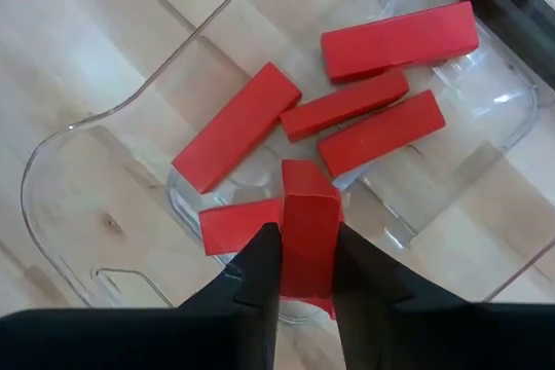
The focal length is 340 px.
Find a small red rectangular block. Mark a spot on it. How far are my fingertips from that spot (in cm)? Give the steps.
Where the fingertips would meet: at (309, 239), depth ~ 10.9 cm
Small red rectangular block: at (412, 119), depth ~ 20.2 cm
Forward = object depth - fingertip depth = 20.2 - 10.9 = 9.3 cm
Right of the fingertips ~ 7.2 cm
Down from the fingertips ~ -5.6 cm
Total distance = sqrt(forward**2 + right**2 + down**2) = sqrt(9.3**2 + 7.2**2 + (-5.6)**2) = 13.0 cm
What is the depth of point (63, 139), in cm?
23.7
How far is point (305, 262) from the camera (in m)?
0.092
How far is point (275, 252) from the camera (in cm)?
8.3
